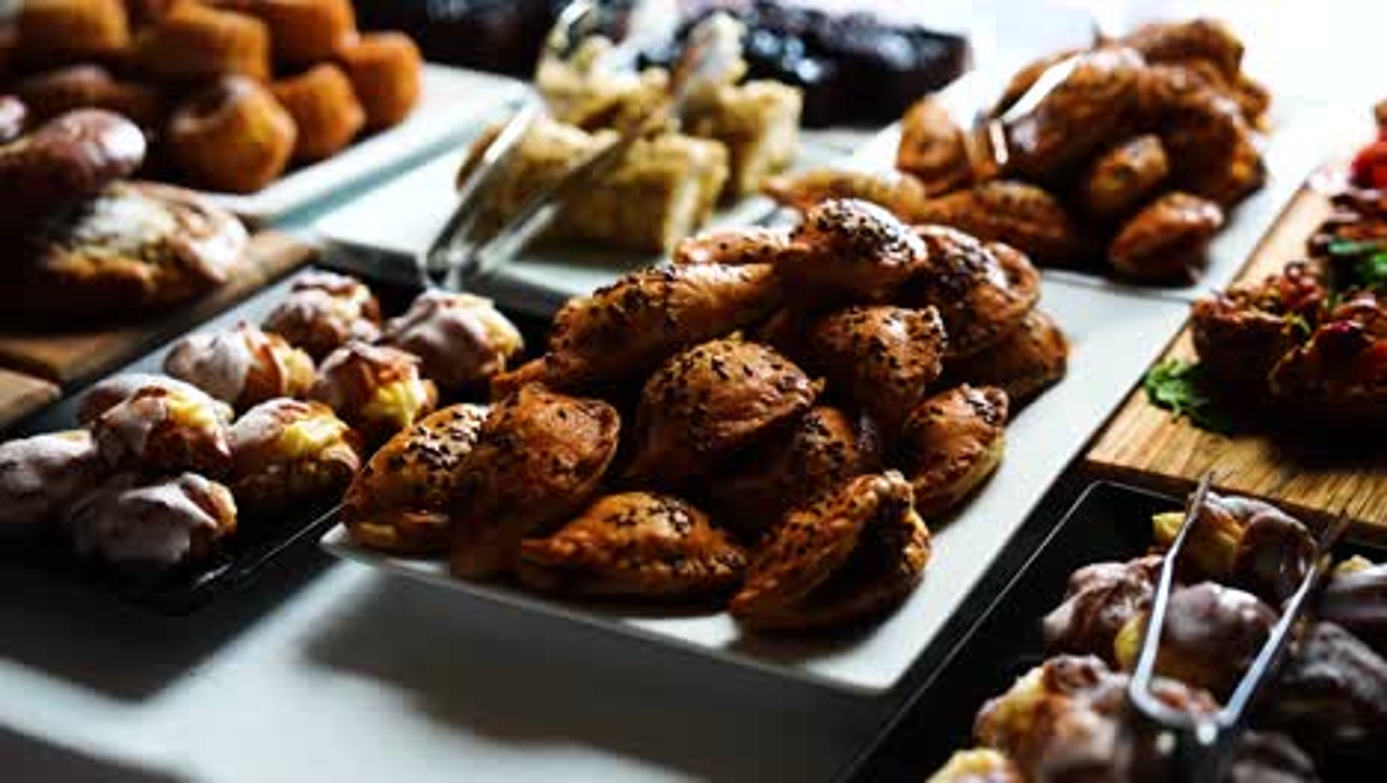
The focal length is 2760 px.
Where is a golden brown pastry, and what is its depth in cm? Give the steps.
Pixel: (647, 321)
Edge pixels: (493, 384), (775, 274)
Span in the image = sqrt((775 - 493)^2 + (384 - 274)^2) = 303 px
True span ≈ 11.3 cm
Distance from the camera = focal length * true span / span in the image = 2760 * 11.3 / 303 = 102.9 cm
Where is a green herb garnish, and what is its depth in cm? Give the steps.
Pixel: (1186, 395)
Edge pixels: (1151, 369), (1231, 431)
Span in the image = sqrt((1231 - 1151)^2 + (431 - 369)^2) = 101 px
True span ≈ 4.2 cm
Distance from the camera = focal length * true span / span in the image = 2760 * 4.2 / 101 = 114.8 cm
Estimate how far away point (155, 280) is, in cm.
121.5
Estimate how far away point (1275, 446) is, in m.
1.089
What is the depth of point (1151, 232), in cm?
122.4
